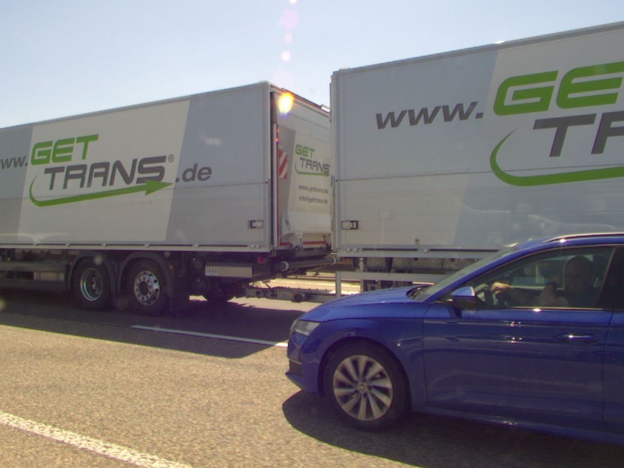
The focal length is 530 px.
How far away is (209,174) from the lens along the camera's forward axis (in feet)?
27.8

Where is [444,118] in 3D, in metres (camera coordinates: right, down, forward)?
(1.63, -1.40, 6.84)

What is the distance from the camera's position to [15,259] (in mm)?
11478

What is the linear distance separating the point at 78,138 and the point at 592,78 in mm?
8384

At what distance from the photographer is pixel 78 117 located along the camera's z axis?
9.75m

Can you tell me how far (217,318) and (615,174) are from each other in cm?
598

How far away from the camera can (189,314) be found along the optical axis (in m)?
9.51

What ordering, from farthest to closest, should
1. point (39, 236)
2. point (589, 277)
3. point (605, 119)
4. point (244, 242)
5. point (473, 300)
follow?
point (39, 236)
point (244, 242)
point (605, 119)
point (589, 277)
point (473, 300)

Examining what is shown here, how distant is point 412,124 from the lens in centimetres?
702

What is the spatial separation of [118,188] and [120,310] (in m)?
2.28

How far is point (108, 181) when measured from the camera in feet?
30.5

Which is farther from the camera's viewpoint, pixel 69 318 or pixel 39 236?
pixel 39 236

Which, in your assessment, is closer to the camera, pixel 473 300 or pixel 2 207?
pixel 473 300

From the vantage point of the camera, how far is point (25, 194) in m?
10.5

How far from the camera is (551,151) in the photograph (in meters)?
6.33

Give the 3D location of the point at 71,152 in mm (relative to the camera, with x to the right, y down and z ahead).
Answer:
(-4710, -1533, 9963)

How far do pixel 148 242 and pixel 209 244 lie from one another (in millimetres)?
1323

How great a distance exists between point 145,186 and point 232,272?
2.23m

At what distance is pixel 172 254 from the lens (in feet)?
29.9

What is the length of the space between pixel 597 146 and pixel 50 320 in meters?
8.29

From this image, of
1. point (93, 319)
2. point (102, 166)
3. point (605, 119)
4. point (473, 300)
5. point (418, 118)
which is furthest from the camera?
point (102, 166)

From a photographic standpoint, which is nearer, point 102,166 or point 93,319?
point 93,319

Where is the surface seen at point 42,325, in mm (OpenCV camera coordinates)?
(-4373, 1421, 8233)
